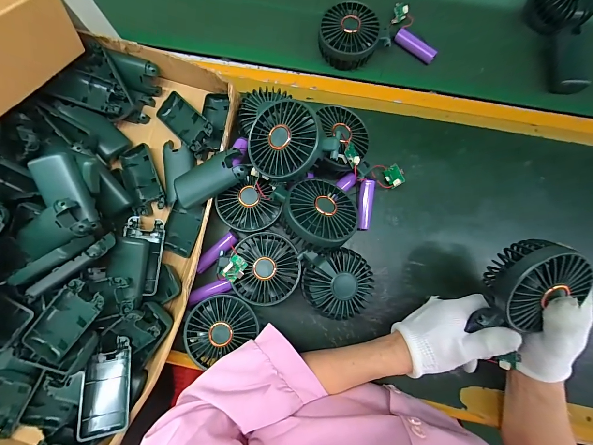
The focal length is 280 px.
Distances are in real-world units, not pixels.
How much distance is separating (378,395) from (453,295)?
166 mm

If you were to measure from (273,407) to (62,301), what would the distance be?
9.89 inches

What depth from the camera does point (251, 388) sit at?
28.5 centimetres

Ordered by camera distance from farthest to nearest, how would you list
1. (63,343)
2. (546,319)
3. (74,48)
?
(74,48), (63,343), (546,319)

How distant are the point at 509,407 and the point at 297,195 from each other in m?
0.353

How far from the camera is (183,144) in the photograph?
38.6 cm

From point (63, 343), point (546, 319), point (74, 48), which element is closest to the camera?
point (546, 319)

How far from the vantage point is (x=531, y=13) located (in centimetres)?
43.6

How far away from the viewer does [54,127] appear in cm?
33.5

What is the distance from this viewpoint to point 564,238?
441mm

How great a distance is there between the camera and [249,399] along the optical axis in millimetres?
269

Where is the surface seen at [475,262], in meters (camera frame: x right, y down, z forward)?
(0.254, 0.057, 0.399)

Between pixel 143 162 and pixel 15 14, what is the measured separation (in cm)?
17.9

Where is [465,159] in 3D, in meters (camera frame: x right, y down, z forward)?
(0.240, -0.089, 0.399)

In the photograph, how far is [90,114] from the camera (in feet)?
1.228

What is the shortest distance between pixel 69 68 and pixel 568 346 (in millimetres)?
631

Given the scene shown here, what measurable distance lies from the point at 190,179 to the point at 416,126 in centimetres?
31.6

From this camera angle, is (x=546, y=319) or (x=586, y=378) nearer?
(x=546, y=319)

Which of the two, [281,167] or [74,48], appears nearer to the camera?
[281,167]

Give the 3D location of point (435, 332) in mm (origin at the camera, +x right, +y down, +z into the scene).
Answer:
(141, 112, 285)

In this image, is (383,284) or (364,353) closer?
(364,353)

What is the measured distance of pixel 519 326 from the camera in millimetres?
276

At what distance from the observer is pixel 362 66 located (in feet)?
1.401
